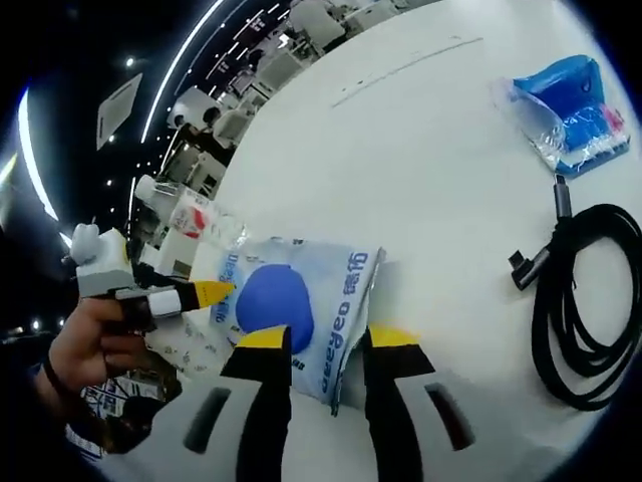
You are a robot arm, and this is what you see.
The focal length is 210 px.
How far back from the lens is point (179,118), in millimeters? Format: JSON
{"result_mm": 2393}

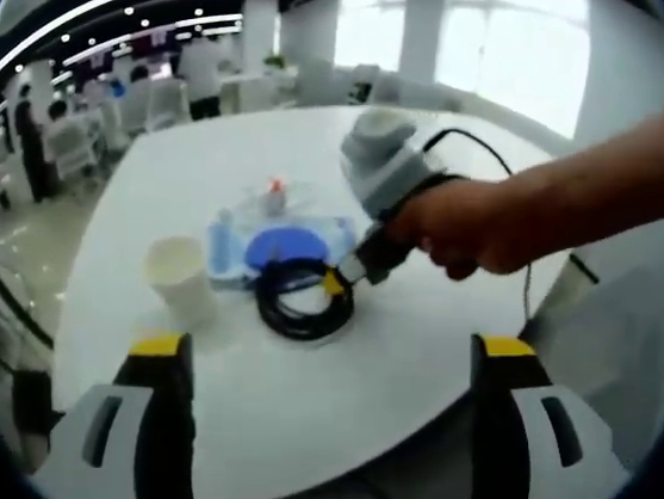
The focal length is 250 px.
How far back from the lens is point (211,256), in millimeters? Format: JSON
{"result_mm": 296}

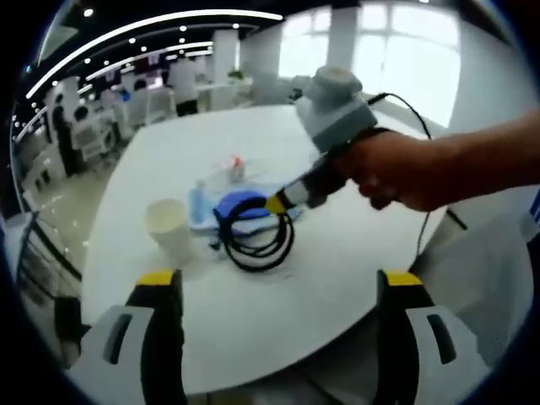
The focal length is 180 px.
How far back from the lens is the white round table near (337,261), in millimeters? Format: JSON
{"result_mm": 263}

